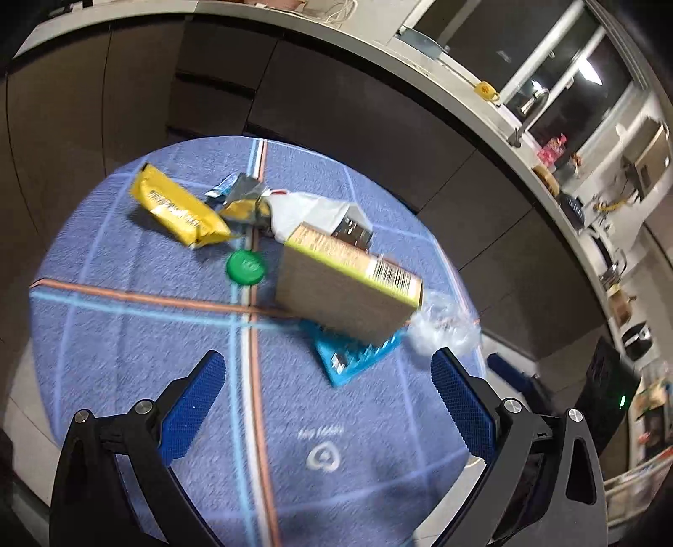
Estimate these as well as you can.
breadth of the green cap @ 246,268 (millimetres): 38
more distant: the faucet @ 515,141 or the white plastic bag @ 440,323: faucet
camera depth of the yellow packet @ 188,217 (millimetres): 208
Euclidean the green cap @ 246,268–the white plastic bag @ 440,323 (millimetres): 236
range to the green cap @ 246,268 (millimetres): 232
